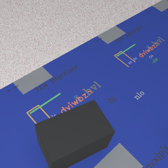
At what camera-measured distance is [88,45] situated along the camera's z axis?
51.8cm

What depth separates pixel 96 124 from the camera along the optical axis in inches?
12.47

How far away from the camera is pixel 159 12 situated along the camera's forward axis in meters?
0.640

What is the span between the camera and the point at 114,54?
1.664 feet

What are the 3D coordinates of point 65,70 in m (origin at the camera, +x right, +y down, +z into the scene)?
(-0.040, -0.030, 0.462)

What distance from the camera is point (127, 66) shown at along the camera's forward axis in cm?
48.9

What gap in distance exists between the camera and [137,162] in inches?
13.91

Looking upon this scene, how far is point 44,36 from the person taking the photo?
185.3 centimetres

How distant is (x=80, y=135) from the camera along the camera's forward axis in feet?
0.994

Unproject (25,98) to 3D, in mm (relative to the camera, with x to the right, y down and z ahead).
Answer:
(-115, 28, 409)

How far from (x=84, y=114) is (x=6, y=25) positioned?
5.928ft
